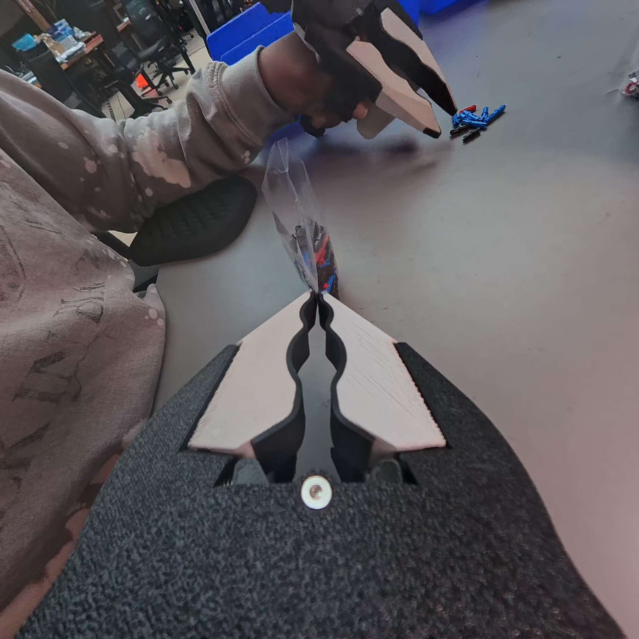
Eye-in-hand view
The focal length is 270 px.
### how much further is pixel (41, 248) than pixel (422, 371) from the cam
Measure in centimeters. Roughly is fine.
13

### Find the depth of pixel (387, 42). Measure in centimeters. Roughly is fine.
23

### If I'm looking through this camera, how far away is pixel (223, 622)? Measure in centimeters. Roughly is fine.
4

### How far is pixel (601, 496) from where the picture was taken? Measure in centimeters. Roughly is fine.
11

